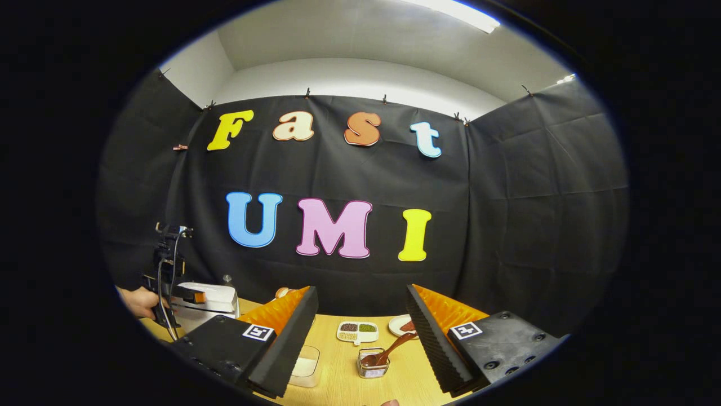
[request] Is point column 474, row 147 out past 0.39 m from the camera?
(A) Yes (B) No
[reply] (A)
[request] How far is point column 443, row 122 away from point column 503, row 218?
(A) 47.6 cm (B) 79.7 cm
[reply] (B)
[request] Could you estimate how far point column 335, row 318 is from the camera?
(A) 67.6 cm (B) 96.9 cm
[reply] (A)
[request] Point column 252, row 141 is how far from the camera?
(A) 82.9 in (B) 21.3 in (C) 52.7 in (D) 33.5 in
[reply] (D)
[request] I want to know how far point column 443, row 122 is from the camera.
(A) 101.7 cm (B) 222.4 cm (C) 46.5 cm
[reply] (A)
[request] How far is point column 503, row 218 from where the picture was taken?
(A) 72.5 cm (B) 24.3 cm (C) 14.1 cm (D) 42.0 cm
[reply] (A)
